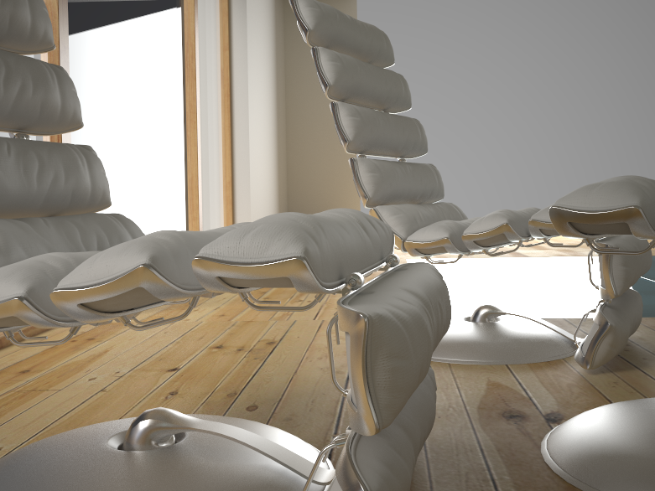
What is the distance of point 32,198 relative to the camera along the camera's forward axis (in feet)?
3.84

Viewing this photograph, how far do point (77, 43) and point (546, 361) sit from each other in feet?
6.61

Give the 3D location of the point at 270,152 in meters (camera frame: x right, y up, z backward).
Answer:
(-0.49, 0.81, -6.45)

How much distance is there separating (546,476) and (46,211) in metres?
0.89

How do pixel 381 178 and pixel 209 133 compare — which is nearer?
pixel 381 178

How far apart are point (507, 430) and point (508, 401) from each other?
184mm

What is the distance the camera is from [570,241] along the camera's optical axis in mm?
6337

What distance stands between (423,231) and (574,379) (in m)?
0.51

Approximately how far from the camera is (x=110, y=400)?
1586mm

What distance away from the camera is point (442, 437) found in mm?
1279

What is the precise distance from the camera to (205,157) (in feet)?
15.5

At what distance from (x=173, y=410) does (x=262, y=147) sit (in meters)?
5.05

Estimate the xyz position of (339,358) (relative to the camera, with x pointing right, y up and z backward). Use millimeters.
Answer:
(31, -290, -1930)

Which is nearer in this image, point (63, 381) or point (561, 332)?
point (63, 381)

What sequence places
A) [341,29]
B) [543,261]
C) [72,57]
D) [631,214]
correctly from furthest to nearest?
[543,261]
[72,57]
[341,29]
[631,214]

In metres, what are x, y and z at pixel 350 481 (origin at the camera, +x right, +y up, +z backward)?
(0.02, -0.24, -0.76)

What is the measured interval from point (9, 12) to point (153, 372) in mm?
904

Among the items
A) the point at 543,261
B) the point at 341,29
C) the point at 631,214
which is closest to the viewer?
the point at 631,214

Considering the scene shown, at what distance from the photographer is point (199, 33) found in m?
4.58

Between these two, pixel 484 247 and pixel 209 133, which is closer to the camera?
pixel 484 247

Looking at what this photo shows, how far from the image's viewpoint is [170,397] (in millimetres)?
1592

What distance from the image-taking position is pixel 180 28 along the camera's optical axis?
416 centimetres

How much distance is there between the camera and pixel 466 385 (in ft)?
5.31
